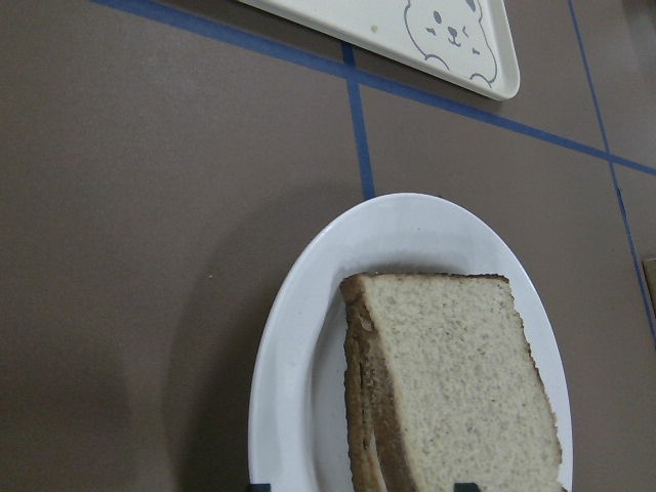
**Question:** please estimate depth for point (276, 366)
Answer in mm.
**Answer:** 184 millimetres.

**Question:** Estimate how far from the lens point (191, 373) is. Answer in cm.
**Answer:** 19.3 centimetres.

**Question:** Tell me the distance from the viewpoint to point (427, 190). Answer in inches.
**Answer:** 12.4 inches.

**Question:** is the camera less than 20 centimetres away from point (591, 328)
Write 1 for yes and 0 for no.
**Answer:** 0

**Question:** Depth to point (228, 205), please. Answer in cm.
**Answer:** 22.0 centimetres.

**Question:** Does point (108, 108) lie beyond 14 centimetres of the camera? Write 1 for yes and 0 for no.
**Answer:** 1

